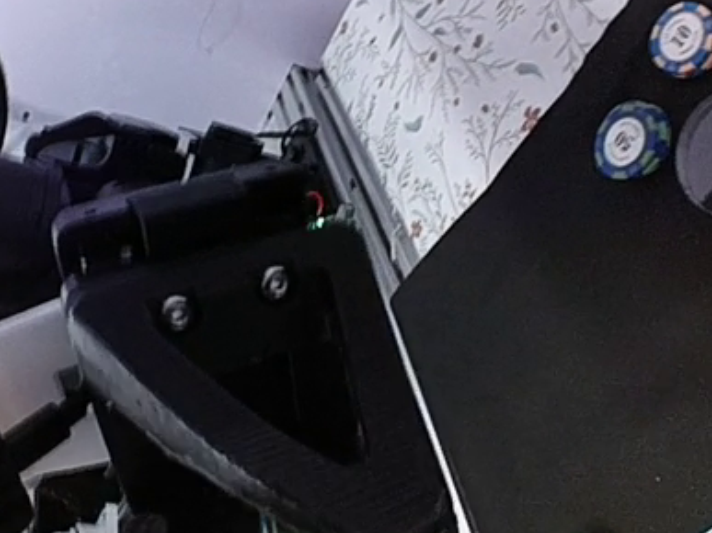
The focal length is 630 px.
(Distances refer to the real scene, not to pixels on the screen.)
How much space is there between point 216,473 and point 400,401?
0.106 ft

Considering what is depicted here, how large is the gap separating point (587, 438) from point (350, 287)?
0.228 meters

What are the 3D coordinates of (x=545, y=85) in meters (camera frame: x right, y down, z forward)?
(0.123, -0.113, 0.378)

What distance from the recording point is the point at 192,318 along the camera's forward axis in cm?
12.1

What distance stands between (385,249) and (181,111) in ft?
1.340

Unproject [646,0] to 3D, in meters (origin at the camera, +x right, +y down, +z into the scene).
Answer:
(0.169, -0.145, 0.309)

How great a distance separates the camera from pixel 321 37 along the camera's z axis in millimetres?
745

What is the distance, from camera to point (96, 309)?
0.367 ft

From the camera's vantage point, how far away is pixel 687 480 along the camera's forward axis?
24.7 centimetres

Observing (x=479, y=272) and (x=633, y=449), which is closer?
(x=633, y=449)

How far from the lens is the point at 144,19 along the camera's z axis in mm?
669

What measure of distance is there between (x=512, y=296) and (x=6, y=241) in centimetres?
27.7

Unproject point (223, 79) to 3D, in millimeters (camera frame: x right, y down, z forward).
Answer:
(-165, -235, 754)

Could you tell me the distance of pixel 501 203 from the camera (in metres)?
0.385

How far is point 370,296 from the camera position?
125mm

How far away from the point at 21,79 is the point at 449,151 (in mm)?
549

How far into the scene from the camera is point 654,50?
29.3 centimetres

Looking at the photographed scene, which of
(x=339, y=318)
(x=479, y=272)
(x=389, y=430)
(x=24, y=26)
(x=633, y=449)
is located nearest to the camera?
(x=389, y=430)

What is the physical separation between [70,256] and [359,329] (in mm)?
69

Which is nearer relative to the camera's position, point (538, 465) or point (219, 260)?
point (219, 260)

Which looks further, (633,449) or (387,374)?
(633,449)

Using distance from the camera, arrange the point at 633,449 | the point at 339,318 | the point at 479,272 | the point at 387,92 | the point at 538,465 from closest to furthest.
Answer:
the point at 339,318 < the point at 633,449 < the point at 538,465 < the point at 479,272 < the point at 387,92

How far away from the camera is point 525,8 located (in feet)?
1.330
